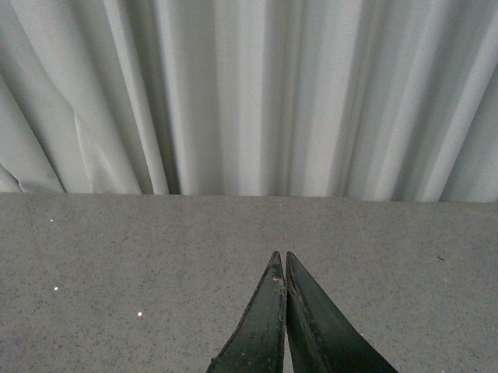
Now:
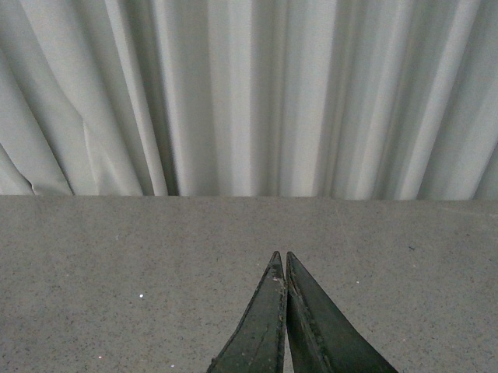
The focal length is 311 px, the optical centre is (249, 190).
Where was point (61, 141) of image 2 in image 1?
[51, 133]
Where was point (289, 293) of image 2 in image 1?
on the gripper
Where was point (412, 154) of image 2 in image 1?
[439, 152]
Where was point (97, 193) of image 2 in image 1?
[91, 190]
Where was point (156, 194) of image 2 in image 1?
[156, 193]
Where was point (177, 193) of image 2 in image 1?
[178, 192]
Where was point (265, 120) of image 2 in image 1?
[278, 112]
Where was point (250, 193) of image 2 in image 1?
[258, 193]
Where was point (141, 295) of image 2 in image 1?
[139, 313]
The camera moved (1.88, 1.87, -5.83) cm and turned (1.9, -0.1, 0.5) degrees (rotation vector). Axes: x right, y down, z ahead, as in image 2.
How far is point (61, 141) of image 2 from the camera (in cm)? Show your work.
Match in image 1: (51, 133)
Lens distortion: small
With the camera's turn undone = (51, 133) rotated by (-1.9, 0.1, -0.5) degrees = (52, 145)
Parallax in x = 52 - 61 = -9 px, too small to triangulate
Estimated depth ≈ 62.6 cm
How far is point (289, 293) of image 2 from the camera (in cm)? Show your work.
Match in image 1: it moves with the camera, so can't triangulate
Estimated depth ≈ 8.1 cm
